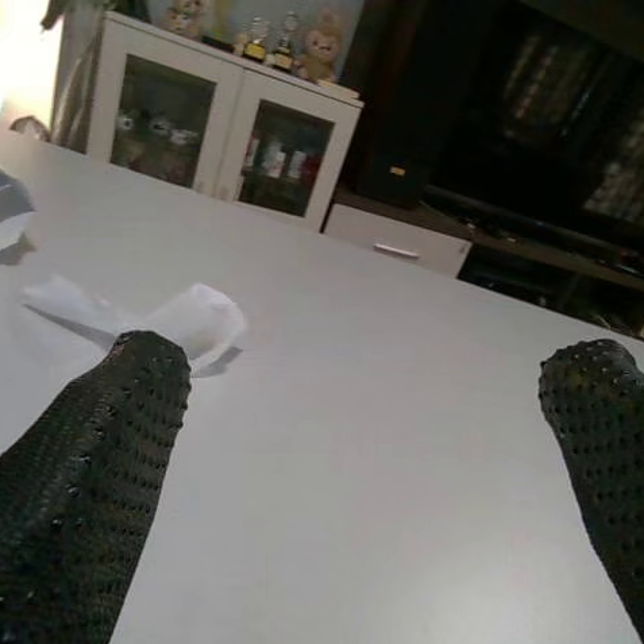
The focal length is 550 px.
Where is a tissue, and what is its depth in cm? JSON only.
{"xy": [169, 317], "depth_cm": 39.6}
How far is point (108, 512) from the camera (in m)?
0.066
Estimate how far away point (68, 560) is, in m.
0.066
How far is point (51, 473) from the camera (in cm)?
6.1
